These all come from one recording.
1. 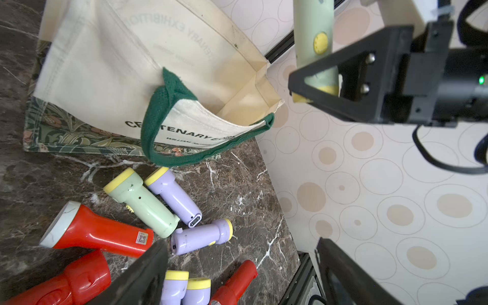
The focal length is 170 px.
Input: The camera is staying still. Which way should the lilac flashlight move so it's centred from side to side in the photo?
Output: Right
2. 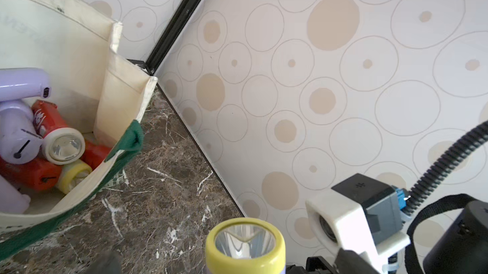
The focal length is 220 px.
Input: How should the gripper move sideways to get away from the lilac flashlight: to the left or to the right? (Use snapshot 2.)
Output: Right
